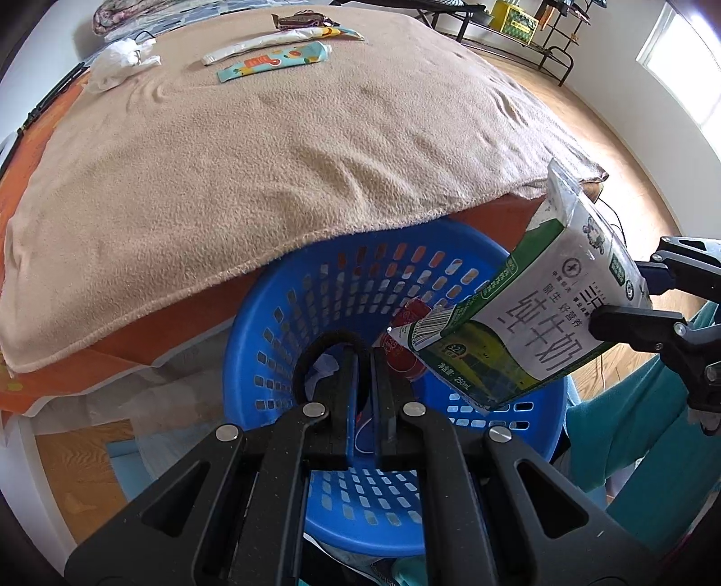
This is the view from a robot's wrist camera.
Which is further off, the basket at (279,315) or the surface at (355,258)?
The surface at (355,258) lies farther out.
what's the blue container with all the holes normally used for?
Holding laundry or other household items
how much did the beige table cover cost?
The photo doesn't show what it cost, so I can't tell.
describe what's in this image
A gripper holds a green and white milk package over a blue plastic basket, beside a table covered with a beige cloth that has a few wrappers on it.
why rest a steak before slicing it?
Resting lets the juices settle back into the meat so fewer run out when you cut it.
